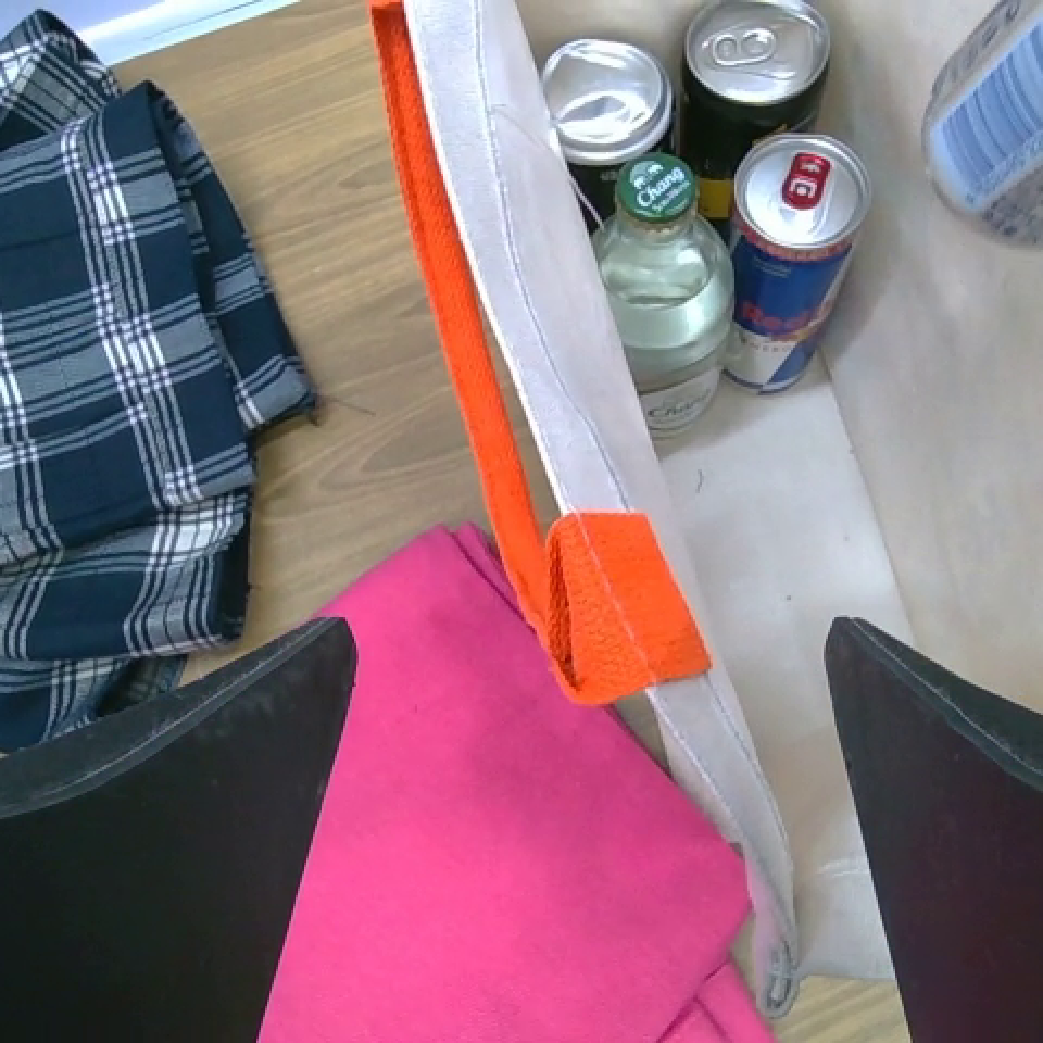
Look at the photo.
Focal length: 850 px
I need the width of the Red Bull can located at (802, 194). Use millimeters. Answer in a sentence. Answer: Width-wise, the Red Bull can located at (802, 194) comes in at 45 mm.
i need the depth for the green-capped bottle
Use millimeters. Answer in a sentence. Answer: Looking through the camera, the green-capped bottle is about 303 mm away.
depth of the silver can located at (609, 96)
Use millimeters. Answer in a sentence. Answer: The range from the camera to the silver can located at (609, 96) is 315 mm.
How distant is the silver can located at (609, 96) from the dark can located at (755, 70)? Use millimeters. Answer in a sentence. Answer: The straight-line distance between the dark can located at (755, 70) and the silver can located at (609, 96) is 56 mm.
